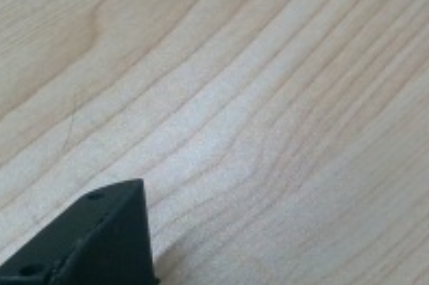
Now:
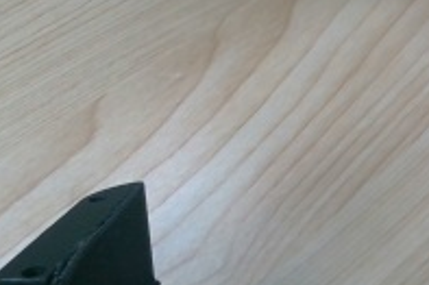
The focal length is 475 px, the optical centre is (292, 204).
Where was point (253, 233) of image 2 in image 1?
[285, 138]
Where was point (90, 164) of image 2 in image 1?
[93, 70]
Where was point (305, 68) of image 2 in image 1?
out of view
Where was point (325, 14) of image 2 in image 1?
out of view
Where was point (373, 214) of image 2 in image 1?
[419, 115]
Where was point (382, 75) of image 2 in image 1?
out of view
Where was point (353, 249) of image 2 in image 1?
[400, 151]
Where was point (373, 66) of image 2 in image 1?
out of view
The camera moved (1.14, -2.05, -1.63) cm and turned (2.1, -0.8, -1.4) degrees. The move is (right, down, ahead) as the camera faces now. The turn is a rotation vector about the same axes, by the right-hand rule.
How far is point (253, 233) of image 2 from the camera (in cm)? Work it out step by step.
Match in image 1: (285, 138)
Lens distortion: small
Without the rotation = (285, 138) rotated by (-2.1, 0.8, 1.4) degrees = (293, 156)
Parallax in y = 156 - 233 = -77 px
Pixels from centre = 156 - 204 = -48 px
Depth = (focal length × move down - pixels from centre × move ahead) / parallax = (475 × (-2.05) - (-48) × (-1.63)) / (-77) = (-973.75 - 78.24) / (-77) = -1051.99 / (-77) = 13.7 cm
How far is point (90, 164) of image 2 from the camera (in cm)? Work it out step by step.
Match in image 1: (93, 70)
Lens distortion: small
Without the rotation = (93, 70) rotated by (-2.1, 0.8, 1.4) degrees = (106, 85)
Parallax in y = 85 - 164 = -79 px
Pixels from centre = 85 - 204 = -119 px
Depth = (focal length × move down - pixels from centre × move ahead) / parallax = (475 × (-2.05) - (-119) × (-1.63)) / (-79) = (-973.75 - 193.97) / (-79) = -1167.72 / (-79) = 14.8 cm
